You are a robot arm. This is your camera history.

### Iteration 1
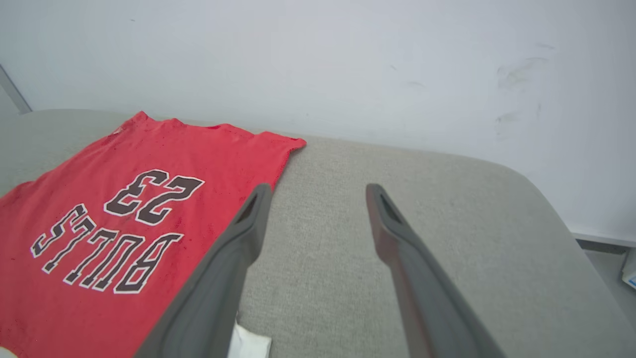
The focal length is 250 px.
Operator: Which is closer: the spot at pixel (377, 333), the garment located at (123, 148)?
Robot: the spot at pixel (377, 333)
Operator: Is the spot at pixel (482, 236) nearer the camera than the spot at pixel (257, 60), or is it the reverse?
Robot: the spot at pixel (482, 236)
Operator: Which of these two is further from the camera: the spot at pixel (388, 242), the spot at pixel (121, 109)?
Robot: the spot at pixel (121, 109)

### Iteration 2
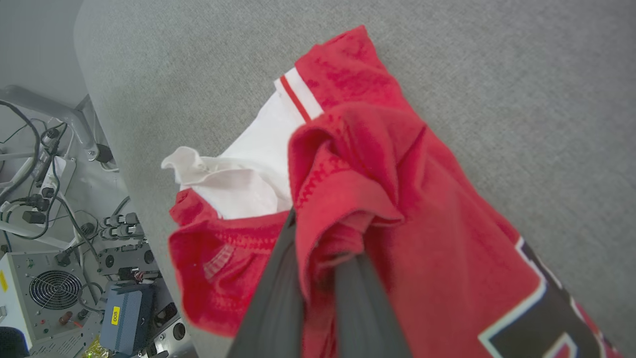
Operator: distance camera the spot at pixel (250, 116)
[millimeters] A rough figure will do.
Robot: 185 millimetres
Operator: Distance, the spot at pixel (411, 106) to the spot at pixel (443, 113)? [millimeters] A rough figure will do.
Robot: 19 millimetres

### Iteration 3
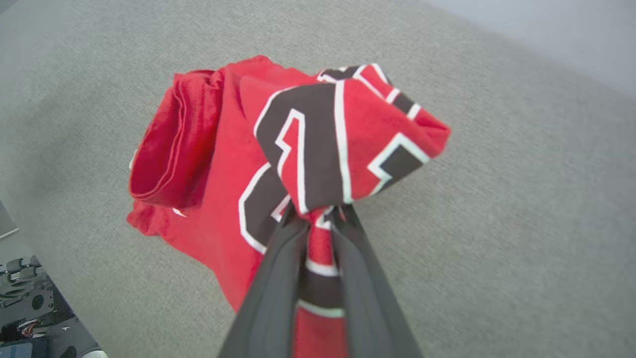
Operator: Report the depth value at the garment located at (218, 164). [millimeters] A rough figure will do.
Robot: 126 millimetres
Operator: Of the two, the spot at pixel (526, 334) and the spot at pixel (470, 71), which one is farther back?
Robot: the spot at pixel (470, 71)
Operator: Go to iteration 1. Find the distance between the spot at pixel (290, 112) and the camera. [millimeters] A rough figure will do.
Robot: 600 millimetres

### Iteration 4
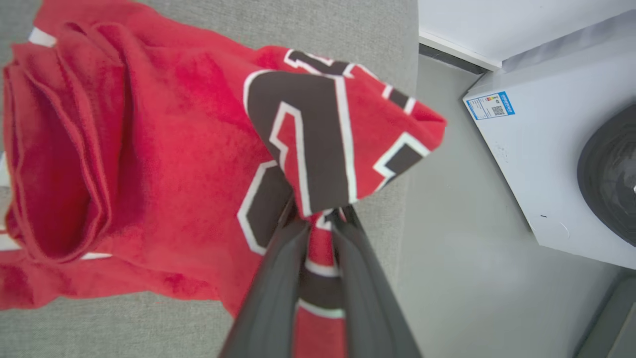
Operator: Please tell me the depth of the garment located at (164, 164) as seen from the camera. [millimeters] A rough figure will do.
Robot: 140 millimetres
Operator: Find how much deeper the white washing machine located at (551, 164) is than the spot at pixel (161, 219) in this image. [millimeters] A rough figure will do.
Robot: 468 millimetres
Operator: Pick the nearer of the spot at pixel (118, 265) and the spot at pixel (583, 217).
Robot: the spot at pixel (118, 265)
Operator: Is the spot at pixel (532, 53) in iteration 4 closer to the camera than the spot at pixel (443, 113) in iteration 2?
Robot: no
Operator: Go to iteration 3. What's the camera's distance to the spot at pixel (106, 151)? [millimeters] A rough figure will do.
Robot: 236 millimetres
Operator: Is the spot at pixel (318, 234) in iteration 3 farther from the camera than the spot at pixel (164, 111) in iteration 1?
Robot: no
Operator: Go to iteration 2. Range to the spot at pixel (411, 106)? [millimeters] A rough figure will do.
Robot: 148 millimetres
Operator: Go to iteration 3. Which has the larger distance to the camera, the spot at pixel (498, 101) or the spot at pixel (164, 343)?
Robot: the spot at pixel (498, 101)
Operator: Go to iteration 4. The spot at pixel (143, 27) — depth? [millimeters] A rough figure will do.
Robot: 142 millimetres
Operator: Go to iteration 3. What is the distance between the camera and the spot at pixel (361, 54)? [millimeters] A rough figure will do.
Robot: 251 millimetres
